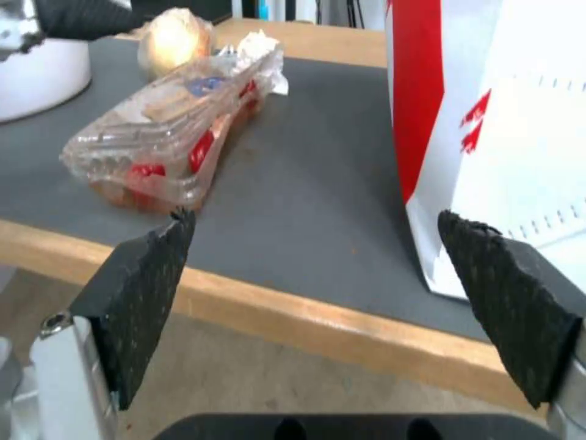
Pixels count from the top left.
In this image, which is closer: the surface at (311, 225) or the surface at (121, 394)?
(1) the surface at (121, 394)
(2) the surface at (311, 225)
(1) the surface at (121, 394)
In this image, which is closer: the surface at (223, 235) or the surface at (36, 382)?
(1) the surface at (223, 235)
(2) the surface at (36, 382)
(2) the surface at (36, 382)
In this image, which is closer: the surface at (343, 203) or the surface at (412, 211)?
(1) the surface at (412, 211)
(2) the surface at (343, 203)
(1) the surface at (412, 211)
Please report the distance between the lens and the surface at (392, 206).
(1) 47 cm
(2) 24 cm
(2) 24 cm
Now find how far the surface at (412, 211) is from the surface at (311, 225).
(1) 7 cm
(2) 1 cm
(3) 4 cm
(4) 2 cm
(1) 7 cm
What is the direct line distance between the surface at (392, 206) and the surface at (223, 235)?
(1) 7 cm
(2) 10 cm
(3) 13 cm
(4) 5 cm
(3) 13 cm
